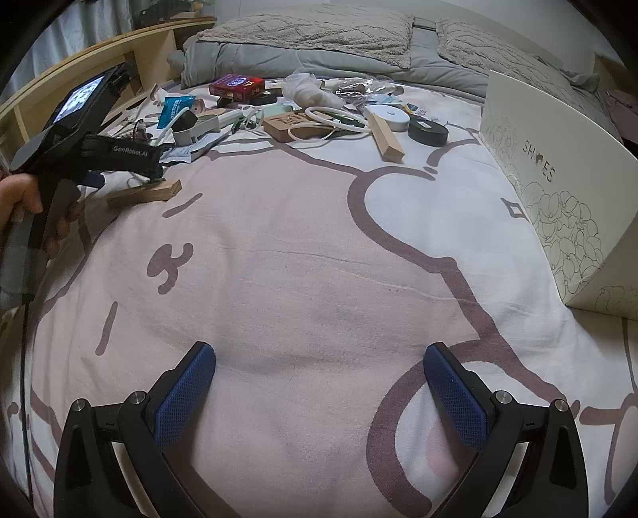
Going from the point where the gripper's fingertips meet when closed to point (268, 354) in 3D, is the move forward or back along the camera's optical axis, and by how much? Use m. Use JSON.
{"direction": "back", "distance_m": 0.031}

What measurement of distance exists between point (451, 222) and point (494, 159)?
0.599ft

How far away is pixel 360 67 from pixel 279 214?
2.203ft

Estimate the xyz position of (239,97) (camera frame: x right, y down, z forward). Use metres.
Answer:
(-0.135, -0.291, 0.313)

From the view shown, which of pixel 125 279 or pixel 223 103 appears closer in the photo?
pixel 125 279

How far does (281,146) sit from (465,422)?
0.25 metres

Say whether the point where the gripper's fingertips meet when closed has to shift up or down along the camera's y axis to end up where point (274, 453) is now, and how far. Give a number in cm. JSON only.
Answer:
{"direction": "down", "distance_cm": 3.2}

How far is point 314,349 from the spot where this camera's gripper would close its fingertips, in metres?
0.03

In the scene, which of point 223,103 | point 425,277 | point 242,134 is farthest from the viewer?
point 223,103

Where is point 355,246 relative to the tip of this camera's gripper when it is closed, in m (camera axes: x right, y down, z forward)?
(0.018, -0.052, 0.004)

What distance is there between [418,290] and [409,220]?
53 millimetres

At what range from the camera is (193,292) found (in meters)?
0.12

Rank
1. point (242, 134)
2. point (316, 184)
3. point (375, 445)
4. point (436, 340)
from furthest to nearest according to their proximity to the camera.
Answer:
point (242, 134)
point (316, 184)
point (436, 340)
point (375, 445)

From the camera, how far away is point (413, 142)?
0.23m

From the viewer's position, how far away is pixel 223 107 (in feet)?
1.13

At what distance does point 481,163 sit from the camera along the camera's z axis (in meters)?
0.21

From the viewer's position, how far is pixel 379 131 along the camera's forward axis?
8.33 inches

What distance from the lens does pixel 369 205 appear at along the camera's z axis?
155 millimetres

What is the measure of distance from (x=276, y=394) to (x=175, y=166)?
0.829 ft

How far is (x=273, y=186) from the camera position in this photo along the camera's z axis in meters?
0.17

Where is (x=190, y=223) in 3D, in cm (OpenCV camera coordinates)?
(-8.9, -3.5, 14.9)

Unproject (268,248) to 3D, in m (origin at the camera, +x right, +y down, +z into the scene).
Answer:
(-0.029, -0.014, 0.134)

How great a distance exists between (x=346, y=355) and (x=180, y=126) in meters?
0.31

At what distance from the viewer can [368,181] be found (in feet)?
0.57

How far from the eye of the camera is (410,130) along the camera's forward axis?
239mm

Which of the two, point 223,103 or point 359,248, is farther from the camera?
point 223,103

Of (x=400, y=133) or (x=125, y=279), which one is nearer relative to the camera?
(x=125, y=279)
